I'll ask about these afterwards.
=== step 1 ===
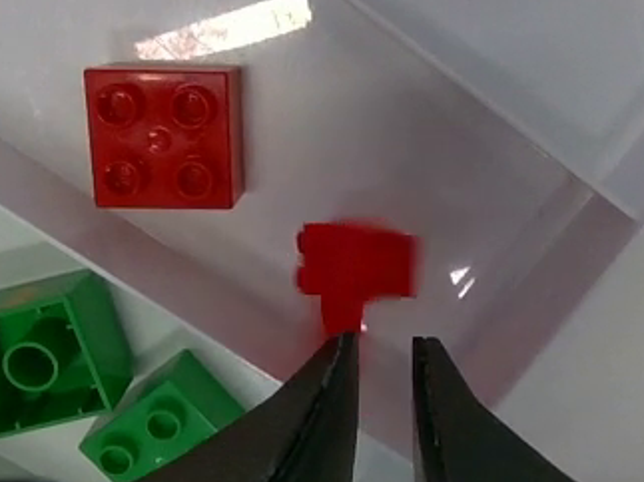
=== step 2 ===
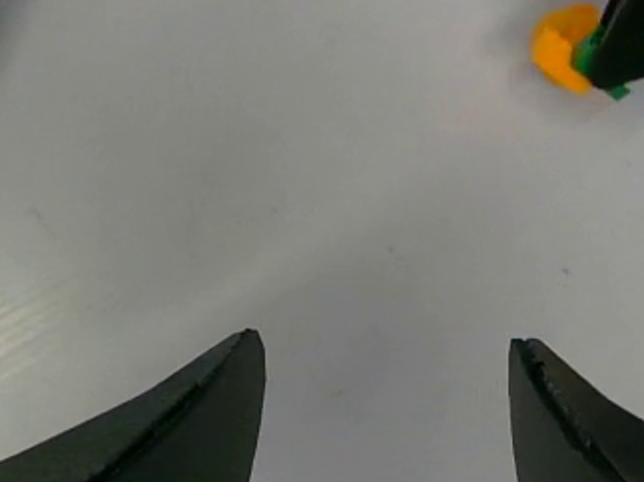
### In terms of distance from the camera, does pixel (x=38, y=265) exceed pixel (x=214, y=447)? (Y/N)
Y

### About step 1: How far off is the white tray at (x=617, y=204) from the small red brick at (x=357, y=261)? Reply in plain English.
I get 65 mm.

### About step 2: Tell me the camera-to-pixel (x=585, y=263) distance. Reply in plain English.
I'd say 423 mm.

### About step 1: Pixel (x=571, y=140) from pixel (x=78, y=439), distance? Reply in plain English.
It's about 158 mm.

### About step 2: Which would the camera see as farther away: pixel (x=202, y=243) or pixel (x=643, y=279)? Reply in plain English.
That would be pixel (x=643, y=279).

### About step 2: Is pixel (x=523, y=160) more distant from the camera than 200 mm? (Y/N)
Y

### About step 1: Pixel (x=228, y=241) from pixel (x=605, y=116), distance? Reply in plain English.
Looks like 102 mm.

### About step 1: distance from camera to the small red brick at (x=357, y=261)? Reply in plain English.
I'd estimate 197 mm.

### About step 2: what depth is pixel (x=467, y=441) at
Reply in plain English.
About 392 mm from the camera.

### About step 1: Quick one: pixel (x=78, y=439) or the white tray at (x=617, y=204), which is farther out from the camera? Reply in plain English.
Pixel (x=78, y=439), by depth.

